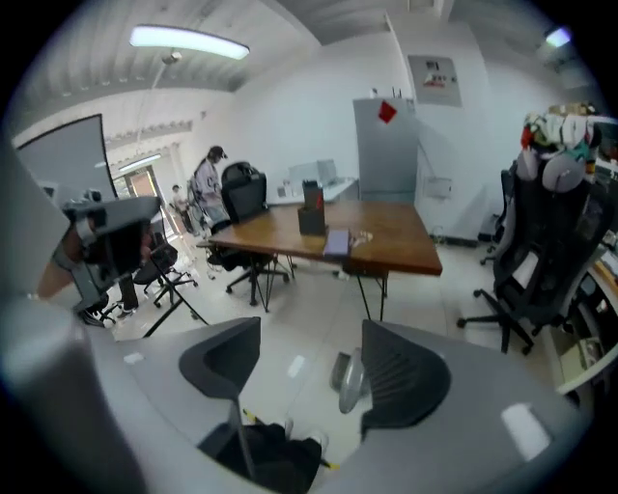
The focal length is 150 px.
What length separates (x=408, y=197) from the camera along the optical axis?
1.178 metres

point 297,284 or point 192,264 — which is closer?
point 297,284

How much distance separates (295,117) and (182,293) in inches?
108.39

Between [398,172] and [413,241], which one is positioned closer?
[413,241]

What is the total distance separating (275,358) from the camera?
79.5 centimetres

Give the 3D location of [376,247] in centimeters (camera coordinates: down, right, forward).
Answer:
(-0.1, 18.9, 39.6)

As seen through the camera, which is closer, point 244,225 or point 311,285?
point 244,225

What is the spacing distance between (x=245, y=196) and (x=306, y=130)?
150.6 centimetres

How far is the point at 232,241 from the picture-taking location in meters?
0.621

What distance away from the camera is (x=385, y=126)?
0.909 m

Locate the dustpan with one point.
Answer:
(351, 378)

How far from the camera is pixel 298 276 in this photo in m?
1.454

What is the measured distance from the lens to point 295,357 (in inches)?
31.15

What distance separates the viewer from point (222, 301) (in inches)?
50.16

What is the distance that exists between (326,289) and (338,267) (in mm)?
290

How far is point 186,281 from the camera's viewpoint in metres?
1.469

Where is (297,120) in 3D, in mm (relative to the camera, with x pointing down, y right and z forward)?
(-1762, -169, 1627)

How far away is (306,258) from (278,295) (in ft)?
3.149
